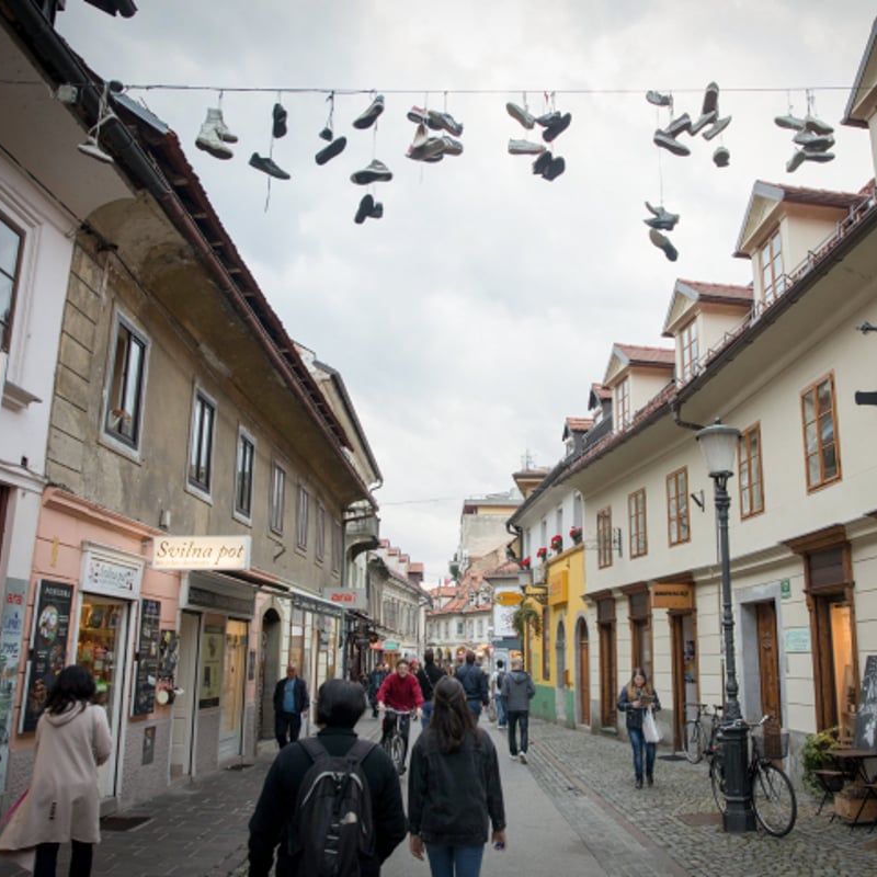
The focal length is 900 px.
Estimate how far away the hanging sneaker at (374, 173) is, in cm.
790.2
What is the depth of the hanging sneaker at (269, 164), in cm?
750.8
